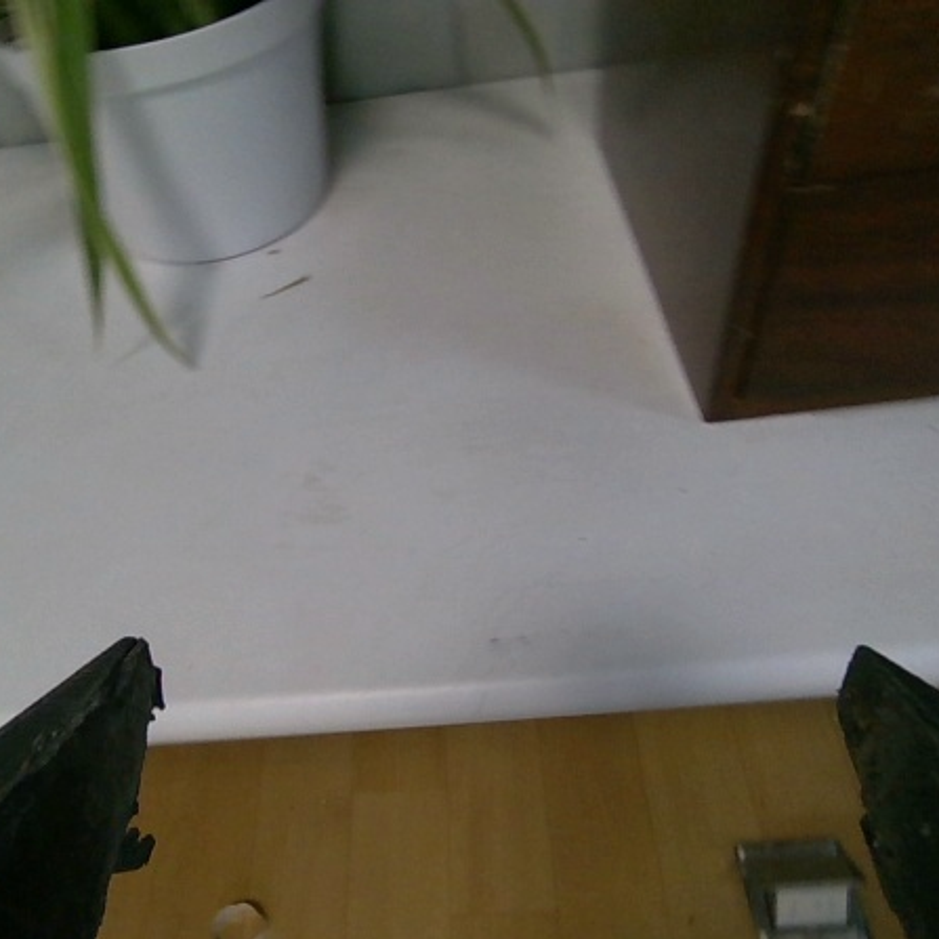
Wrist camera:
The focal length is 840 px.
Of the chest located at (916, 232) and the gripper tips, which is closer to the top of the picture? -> The chest located at (916, 232).
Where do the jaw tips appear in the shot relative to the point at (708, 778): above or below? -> Above.
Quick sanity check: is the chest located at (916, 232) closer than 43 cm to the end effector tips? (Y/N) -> Y.
